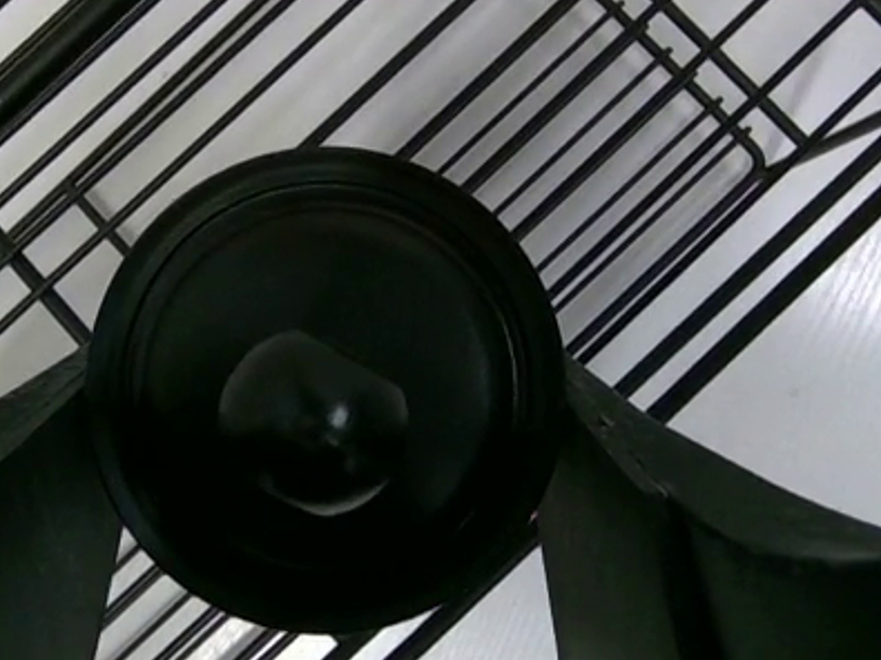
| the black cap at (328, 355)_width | 6.1 cm |
